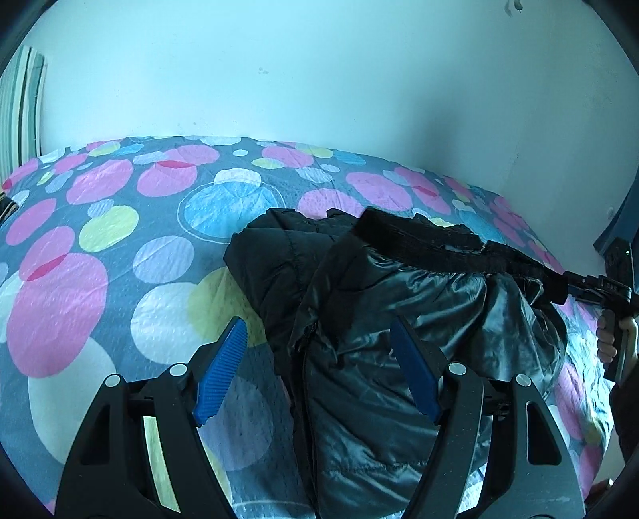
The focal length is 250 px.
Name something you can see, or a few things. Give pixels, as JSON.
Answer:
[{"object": "black padded jacket", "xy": [383, 319]}, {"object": "bedspread", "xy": [100, 240]}]

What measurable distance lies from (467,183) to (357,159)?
533 millimetres

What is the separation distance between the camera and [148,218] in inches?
10.90

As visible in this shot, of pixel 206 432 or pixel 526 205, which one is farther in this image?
pixel 526 205

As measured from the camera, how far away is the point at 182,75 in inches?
16.41

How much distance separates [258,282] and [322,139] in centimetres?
55.9

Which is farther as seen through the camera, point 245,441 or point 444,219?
point 444,219

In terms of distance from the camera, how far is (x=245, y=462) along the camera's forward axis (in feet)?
0.385

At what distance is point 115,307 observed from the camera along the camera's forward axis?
0.560ft

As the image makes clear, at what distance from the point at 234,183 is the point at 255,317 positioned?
10.28 inches

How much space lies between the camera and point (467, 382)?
62mm

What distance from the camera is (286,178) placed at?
434mm

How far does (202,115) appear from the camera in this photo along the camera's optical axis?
0.509 m

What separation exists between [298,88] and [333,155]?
0.207m

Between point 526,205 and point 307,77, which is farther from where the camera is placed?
point 526,205

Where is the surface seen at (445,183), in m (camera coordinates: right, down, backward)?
(0.411, -0.246, -0.711)

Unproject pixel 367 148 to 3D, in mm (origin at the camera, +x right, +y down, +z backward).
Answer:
(140, -329, -683)

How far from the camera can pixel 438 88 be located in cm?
57.5
